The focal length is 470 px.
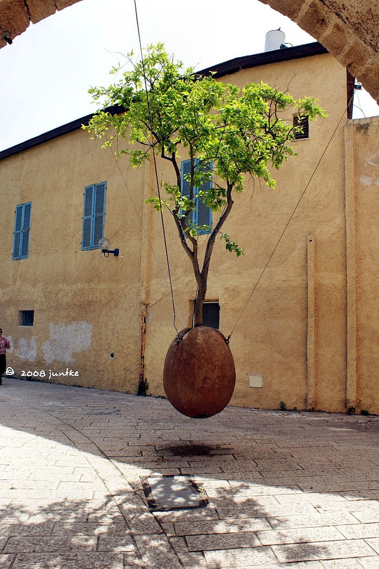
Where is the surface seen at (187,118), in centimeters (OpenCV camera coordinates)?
(-2, -192, 541)

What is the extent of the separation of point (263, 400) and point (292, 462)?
3350mm

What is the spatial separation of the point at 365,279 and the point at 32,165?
9422 millimetres

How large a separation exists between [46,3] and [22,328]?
10599mm

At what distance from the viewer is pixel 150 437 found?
5635 millimetres

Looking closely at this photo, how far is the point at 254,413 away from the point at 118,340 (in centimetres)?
360

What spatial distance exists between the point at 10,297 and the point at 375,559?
1168 cm

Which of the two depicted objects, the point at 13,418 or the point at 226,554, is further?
the point at 13,418

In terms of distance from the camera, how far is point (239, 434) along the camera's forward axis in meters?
5.84

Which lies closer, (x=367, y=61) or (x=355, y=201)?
(x=367, y=61)

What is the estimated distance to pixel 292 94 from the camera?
835 cm

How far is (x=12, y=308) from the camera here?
12.6m

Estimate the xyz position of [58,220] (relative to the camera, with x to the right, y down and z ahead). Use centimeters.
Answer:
(-325, -160, 1167)

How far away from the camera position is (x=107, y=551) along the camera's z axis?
271cm

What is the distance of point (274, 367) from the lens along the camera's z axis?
7.85m

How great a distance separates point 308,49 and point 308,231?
3.16 meters

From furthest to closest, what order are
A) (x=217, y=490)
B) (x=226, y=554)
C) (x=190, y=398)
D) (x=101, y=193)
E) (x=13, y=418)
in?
(x=101, y=193)
(x=13, y=418)
(x=190, y=398)
(x=217, y=490)
(x=226, y=554)

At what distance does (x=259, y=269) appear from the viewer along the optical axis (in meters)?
8.22

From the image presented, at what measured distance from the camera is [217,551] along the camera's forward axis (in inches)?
108

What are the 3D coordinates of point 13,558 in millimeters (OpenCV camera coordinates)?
(-978, 1522, 2596)

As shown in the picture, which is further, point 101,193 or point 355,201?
point 101,193

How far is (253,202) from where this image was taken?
8.47 meters

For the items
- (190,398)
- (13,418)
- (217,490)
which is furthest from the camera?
(13,418)
